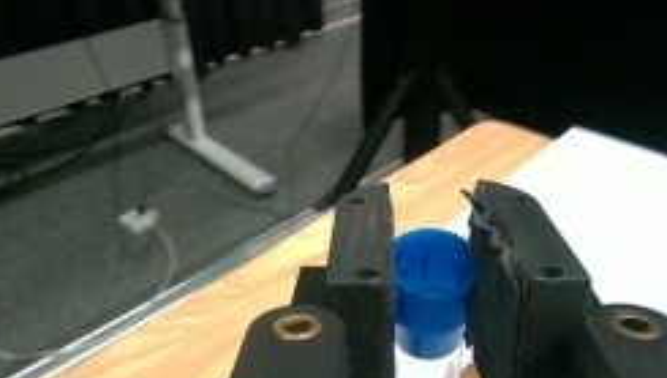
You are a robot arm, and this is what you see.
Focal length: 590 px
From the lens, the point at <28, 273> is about 1.37 meters away.
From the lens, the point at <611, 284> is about 0.39 meters away.
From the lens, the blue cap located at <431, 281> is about 0.09 meters away.
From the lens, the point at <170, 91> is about 2.19 meters away.
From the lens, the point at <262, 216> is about 1.52 meters away.
